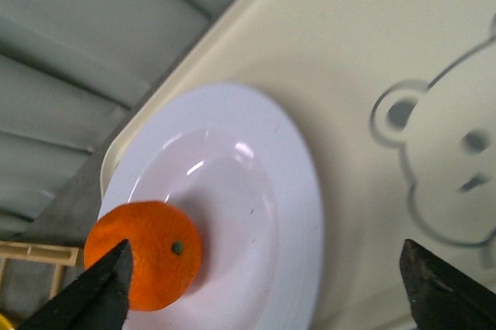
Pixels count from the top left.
Operator: Can you confirm the jaws are lined up with the plate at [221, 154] to within 26mm?
(A) Yes
(B) No
Robot: (B) No
Operator: What distance along the pointing axis separates the jaws from the beige bear tray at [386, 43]?
(A) 132mm
(B) 225mm
(C) 383mm
Robot: (A) 132mm
Operator: up or down, end-effector frame, gripper line to the beige bear tray, how far
(A) down by 27mm
(B) up by 27mm
Robot: (B) up by 27mm
Operator: I want to know the distance between the gripper fingertips and the orange.
(A) 137mm
(B) 254mm
Robot: (A) 137mm
